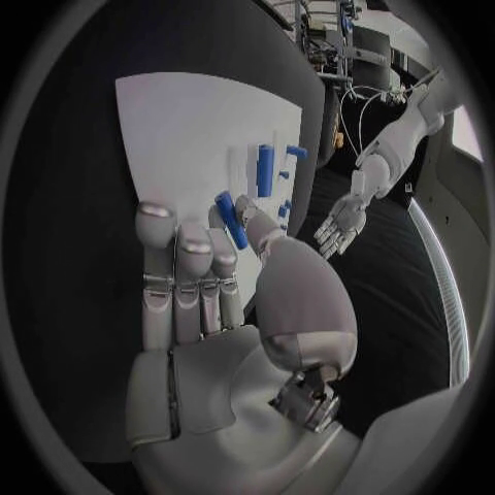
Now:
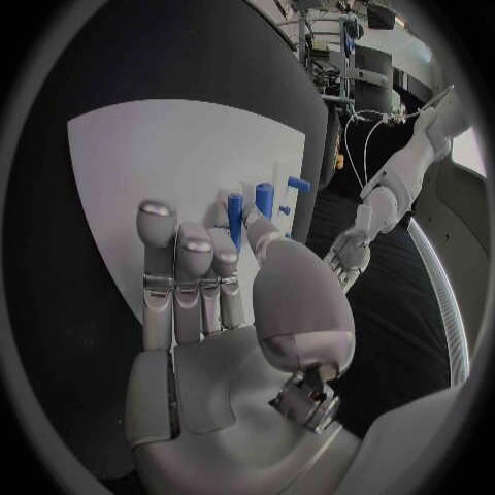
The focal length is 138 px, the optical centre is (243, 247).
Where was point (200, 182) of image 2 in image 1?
[213, 139]
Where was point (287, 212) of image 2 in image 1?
[286, 177]
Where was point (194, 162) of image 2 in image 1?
[208, 123]
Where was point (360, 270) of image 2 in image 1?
[356, 231]
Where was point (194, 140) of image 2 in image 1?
[208, 106]
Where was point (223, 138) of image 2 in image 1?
[230, 106]
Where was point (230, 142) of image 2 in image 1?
[236, 110]
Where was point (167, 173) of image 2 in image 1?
[188, 129]
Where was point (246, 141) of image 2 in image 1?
[249, 110]
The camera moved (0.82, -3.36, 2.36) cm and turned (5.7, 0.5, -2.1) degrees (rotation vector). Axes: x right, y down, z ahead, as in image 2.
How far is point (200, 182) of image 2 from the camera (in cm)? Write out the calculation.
In image 1: (213, 139)
Lens distortion: too large to triangulate
Estimated depth ≈ 11.4 cm
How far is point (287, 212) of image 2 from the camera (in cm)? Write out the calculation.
In image 1: (286, 177)
Lens distortion: too large to triangulate
Estimated depth ≈ 23.3 cm
